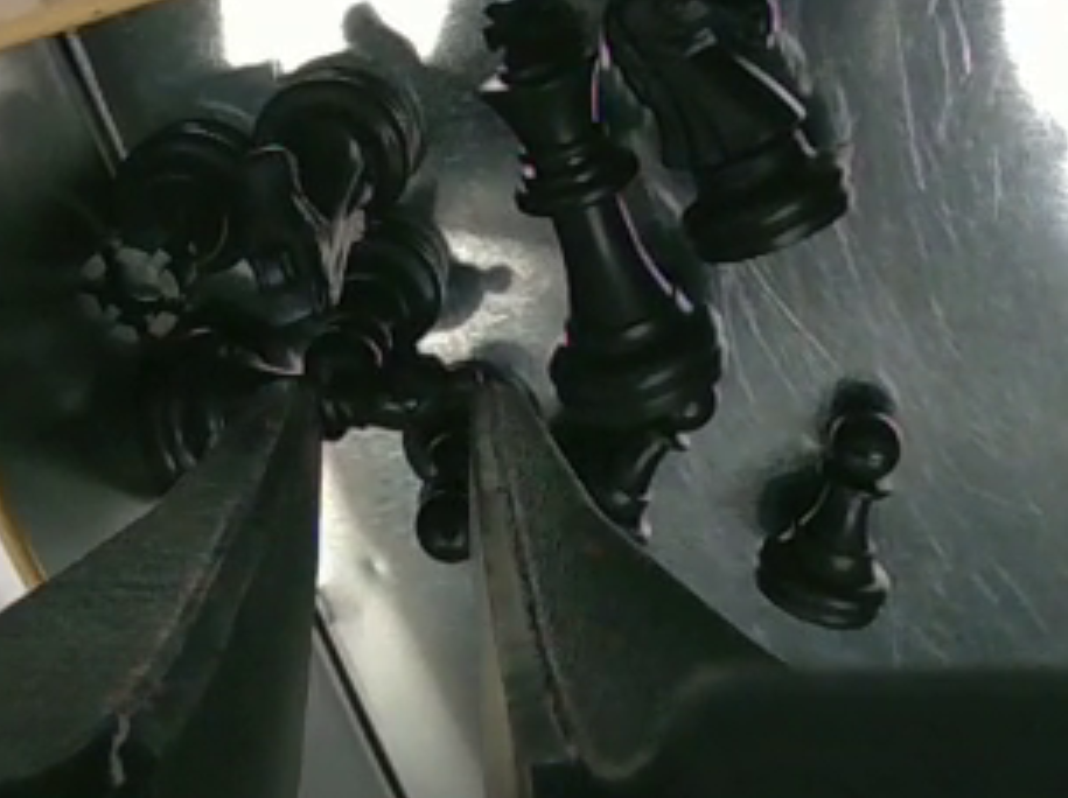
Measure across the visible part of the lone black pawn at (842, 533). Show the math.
True size ≈ 2.5 cm
Edge pixels: (802, 617), (897, 422)
Size in pixels = √((897 - 802)² + (617 - 422)²) = 217 px
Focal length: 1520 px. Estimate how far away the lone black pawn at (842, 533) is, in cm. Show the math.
Depth = focal length · true size / size in pixels = 1520 · 2.5 / 217 = 17.5 cm
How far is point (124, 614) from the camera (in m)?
0.089
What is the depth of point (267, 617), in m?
0.106
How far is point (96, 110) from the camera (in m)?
0.173
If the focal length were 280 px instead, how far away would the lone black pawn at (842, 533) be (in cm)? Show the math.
Depth = focal length · true size / size in pixels = 280 · 2.5 / 217 = 3.2 cm
